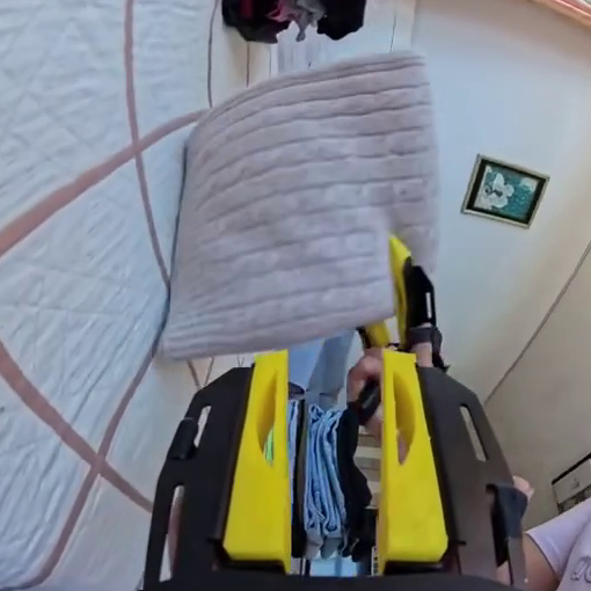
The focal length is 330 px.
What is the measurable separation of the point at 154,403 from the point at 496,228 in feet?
8.29

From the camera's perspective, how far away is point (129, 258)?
0.26 metres

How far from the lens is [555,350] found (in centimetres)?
231.1

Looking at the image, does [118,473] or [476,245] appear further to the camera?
[476,245]

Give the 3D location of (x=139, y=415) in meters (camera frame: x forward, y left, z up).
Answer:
(0.275, 0.150, -0.107)

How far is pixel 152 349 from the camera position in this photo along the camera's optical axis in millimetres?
300

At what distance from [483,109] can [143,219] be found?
2.20 m

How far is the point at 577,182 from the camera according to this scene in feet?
5.82

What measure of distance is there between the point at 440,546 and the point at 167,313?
0.33m

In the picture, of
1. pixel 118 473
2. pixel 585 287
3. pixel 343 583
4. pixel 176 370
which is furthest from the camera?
pixel 585 287

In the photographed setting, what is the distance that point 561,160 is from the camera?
67.93 inches

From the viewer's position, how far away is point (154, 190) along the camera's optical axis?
0.954 ft

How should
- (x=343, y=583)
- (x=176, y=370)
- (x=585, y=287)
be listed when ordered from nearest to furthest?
1. (x=343, y=583)
2. (x=176, y=370)
3. (x=585, y=287)

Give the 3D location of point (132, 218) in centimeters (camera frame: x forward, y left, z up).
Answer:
(26.0, 13.8, 6.9)

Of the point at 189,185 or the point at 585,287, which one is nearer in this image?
the point at 189,185

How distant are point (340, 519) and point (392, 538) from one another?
691 millimetres

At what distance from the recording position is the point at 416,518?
2.25 inches

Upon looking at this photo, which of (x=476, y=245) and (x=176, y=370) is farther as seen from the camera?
(x=476, y=245)

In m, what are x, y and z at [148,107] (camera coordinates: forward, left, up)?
(0.256, 0.130, 0.172)

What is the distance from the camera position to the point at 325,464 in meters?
0.69

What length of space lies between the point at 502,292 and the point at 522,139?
1286 millimetres

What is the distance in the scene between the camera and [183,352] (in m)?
0.30

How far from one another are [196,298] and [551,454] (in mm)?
3203
